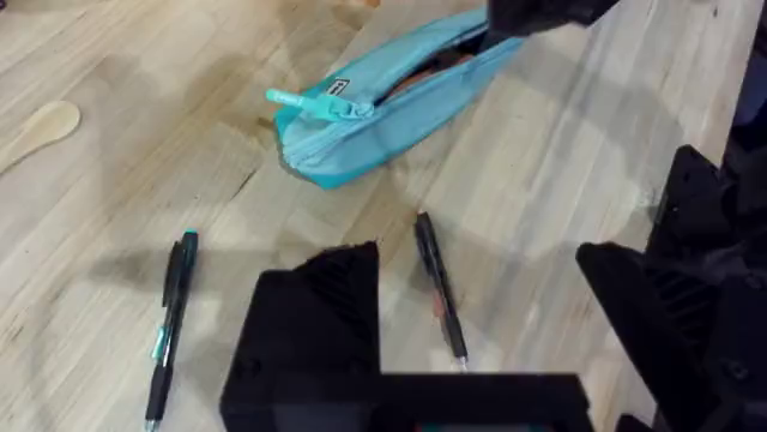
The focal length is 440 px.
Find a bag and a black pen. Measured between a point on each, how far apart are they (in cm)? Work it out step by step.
Bag: at (363, 115), depth ~ 28.7 cm
Black pen: at (185, 247), depth ~ 31.4 cm
Gap in the image plane ~ 15.7 cm
Depth gap = 31.4 - 28.7 = 2.7 cm
Distance = sqrt(gap in the image plane**2 + depth gap**2) = sqrt(15.7**2 + 2.7**2) = 15.9 cm
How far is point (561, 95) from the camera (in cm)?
48.4
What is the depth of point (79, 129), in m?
0.32
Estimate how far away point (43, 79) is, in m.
0.32
